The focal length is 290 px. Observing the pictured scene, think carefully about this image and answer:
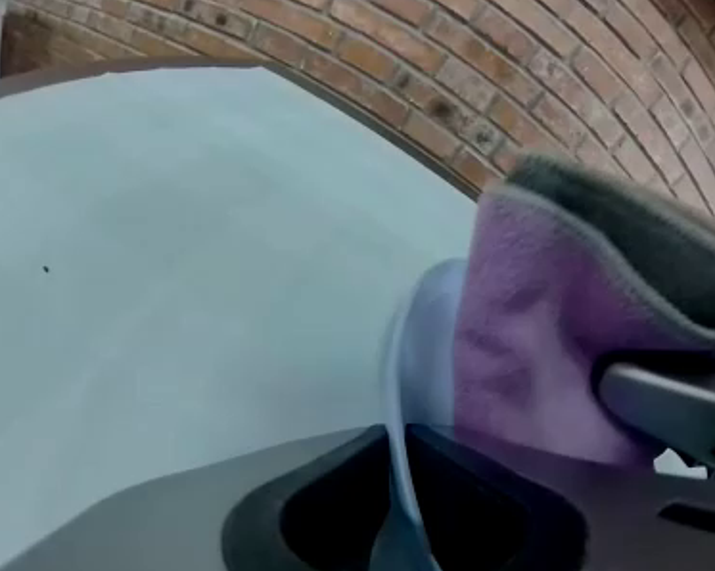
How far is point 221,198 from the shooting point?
0.559ft

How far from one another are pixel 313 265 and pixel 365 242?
0.182 feet

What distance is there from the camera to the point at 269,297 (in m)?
0.14

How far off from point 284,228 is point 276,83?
33.1 centimetres

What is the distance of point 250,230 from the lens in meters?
0.17

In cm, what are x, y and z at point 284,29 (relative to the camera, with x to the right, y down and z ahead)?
(-15.4, -49.0, 44.7)

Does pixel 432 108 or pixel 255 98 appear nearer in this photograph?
pixel 255 98

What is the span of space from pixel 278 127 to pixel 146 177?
164 millimetres

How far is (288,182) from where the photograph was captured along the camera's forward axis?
0.22 meters

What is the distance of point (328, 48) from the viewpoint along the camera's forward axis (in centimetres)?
45.4

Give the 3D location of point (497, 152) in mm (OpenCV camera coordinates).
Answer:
(263, -258, 483)

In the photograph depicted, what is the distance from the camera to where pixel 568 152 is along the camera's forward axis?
1.437 ft

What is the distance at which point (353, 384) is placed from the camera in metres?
0.14

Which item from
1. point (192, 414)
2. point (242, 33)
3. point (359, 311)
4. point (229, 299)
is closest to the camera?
point (192, 414)

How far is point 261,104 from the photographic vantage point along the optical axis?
0.967ft

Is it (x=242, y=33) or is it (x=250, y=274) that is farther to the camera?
(x=242, y=33)

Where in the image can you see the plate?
[411, 372]
